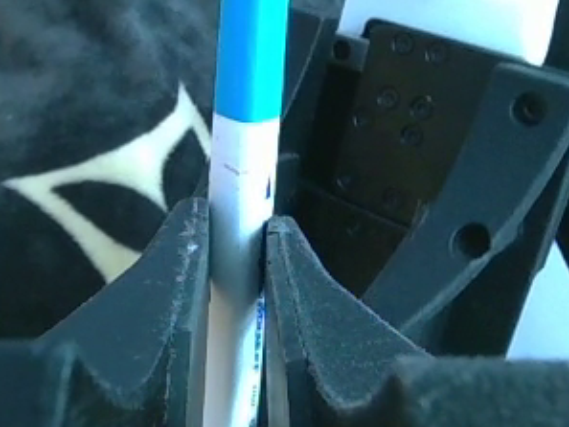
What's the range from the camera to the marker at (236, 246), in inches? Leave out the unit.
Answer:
5.5
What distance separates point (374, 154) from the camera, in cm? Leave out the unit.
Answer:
20.2
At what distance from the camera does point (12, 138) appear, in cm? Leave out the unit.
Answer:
35.4
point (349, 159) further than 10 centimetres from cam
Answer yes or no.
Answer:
yes
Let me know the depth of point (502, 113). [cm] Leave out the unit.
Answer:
16.9
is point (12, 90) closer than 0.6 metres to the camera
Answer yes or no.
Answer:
yes
